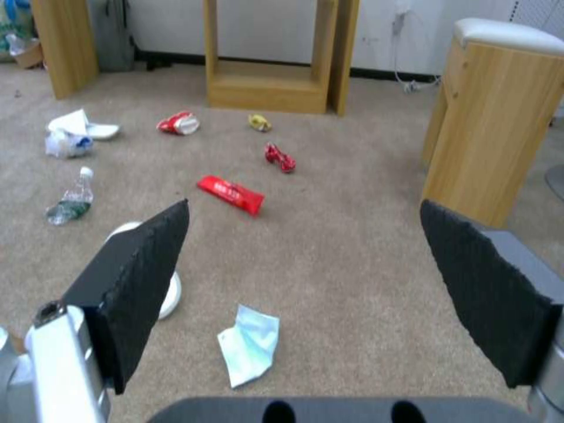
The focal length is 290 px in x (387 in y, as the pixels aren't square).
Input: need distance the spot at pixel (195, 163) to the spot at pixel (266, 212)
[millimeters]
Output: 335 mm
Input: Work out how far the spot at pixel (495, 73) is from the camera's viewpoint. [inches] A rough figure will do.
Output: 28 in
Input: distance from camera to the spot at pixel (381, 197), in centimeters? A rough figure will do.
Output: 95 cm
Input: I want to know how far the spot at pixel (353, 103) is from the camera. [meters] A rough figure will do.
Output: 1.60 m
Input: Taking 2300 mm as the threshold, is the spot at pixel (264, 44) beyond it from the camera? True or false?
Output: False
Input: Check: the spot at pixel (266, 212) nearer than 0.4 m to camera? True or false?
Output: False
